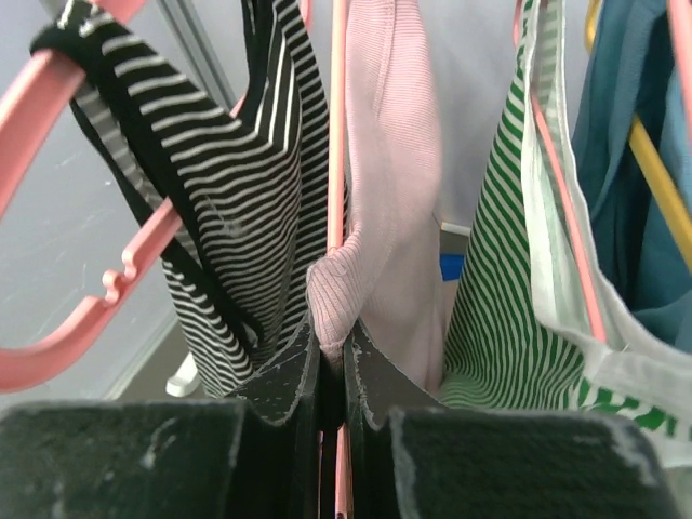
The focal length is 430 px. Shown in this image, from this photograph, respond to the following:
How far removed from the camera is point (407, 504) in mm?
30

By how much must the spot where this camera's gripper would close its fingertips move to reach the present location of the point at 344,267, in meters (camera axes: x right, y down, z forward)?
(0.003, -0.019, -0.032)

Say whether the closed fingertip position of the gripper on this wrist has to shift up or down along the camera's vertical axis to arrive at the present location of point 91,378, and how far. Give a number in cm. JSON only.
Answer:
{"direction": "down", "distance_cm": 15.3}

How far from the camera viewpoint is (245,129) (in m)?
0.226

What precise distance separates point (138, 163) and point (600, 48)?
24.2cm

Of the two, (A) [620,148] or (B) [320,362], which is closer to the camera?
(B) [320,362]

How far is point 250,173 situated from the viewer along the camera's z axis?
0.245 m

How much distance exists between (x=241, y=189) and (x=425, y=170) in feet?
0.391

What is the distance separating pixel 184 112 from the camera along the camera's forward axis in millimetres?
201

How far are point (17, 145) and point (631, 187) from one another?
0.948 feet

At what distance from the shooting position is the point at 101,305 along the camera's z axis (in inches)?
7.50

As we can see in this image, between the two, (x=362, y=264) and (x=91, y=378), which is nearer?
(x=362, y=264)

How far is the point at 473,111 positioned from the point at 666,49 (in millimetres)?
302

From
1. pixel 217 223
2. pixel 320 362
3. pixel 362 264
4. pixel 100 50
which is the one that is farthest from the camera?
pixel 217 223

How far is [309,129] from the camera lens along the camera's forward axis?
327 mm

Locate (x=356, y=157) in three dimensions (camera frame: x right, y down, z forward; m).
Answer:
(0.003, -0.034, 0.138)

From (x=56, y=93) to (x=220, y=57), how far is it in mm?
508

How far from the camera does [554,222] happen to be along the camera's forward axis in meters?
0.185

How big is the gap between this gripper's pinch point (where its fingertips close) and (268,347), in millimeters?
200

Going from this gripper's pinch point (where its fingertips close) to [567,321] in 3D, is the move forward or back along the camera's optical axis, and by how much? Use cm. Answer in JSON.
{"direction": "forward", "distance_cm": 3.3}

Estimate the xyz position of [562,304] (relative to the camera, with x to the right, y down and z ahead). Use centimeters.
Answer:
(9.4, 1.8, 18.3)

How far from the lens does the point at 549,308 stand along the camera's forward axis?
18.5 cm

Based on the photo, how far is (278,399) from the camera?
7.6cm

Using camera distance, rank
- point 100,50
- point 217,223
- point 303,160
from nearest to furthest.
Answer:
point 100,50 → point 217,223 → point 303,160

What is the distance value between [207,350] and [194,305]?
0.062m

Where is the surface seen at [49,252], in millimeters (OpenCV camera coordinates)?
(-367, -13, 518)

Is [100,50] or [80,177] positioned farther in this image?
[80,177]
